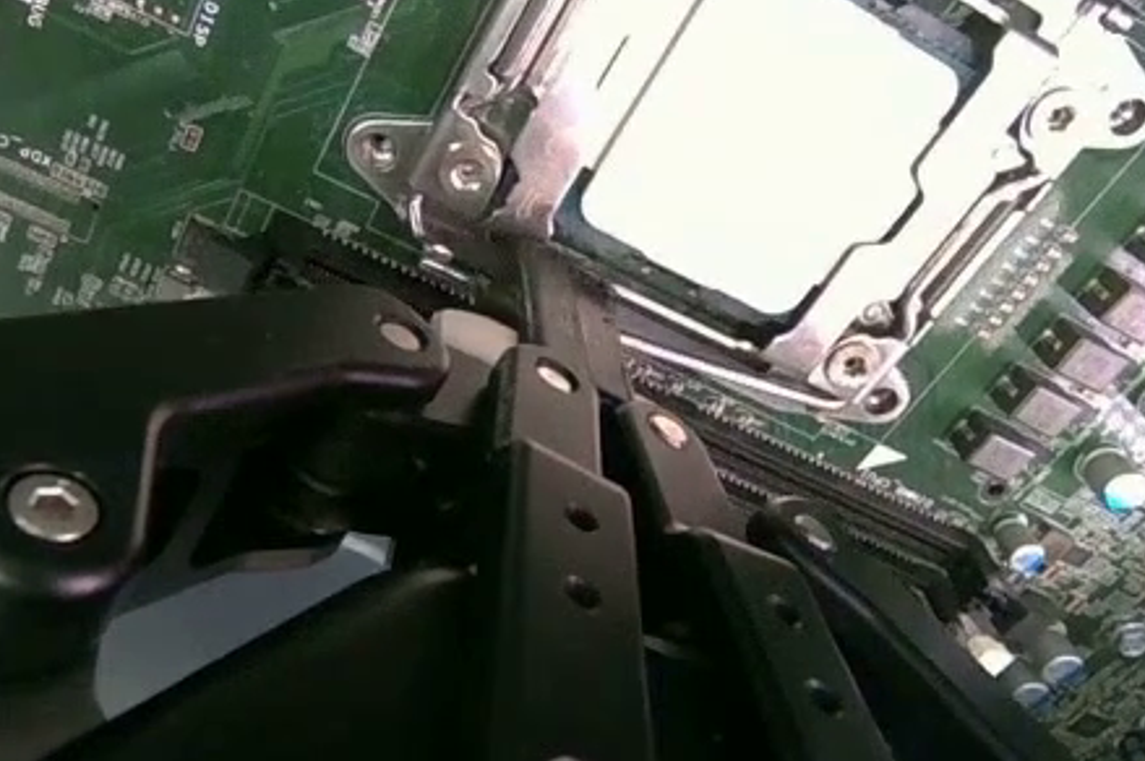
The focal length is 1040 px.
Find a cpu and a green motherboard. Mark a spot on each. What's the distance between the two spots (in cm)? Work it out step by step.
Cpu: at (775, 134), depth ≈ 14.4 cm
Green motherboard: at (191, 32), depth ≈ 14.5 cm
Offset in the image plane ≈ 8.3 cm
Depth offset = 14.5 - 14.4 = 0.1 cm
Total distance = sqrt(offset in the image plane^2 + depth offset^2) = sqrt(8.3^2 + 0.1^2) = 8.3 cm
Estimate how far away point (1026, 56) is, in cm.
14.0
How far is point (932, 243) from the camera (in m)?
0.155
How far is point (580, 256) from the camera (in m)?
0.159
